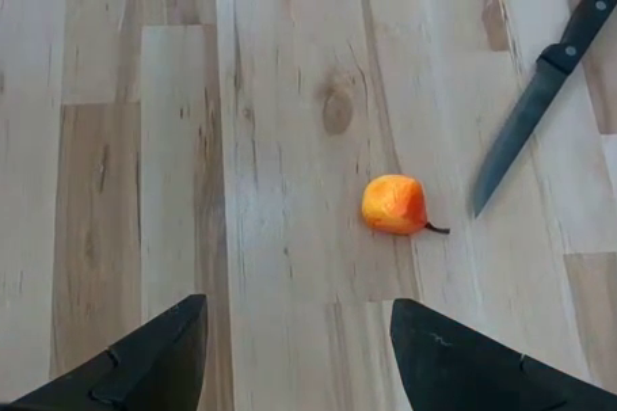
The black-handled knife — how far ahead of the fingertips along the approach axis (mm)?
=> 183 mm
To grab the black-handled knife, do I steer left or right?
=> right
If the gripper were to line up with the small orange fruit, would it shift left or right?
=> right
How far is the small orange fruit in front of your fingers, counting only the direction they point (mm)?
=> 113 mm
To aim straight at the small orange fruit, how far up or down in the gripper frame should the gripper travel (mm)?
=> 4 mm up
